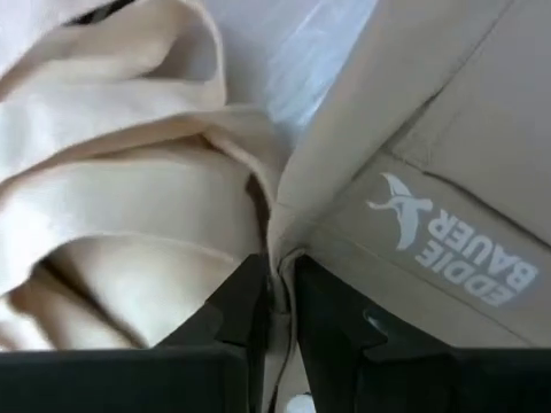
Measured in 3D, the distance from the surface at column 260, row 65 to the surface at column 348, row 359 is 17.2 centimeters.
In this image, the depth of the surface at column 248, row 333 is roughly 6.4 centimeters.
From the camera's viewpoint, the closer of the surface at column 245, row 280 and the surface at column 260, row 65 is the surface at column 245, row 280.
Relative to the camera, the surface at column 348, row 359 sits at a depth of 6.2 centimeters.
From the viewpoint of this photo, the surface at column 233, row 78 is 20.1 centimeters away.
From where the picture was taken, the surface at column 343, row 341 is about 6.4 centimeters away.
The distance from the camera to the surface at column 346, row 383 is 6.4 centimeters.
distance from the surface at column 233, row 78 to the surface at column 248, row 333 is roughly 16.6 centimeters
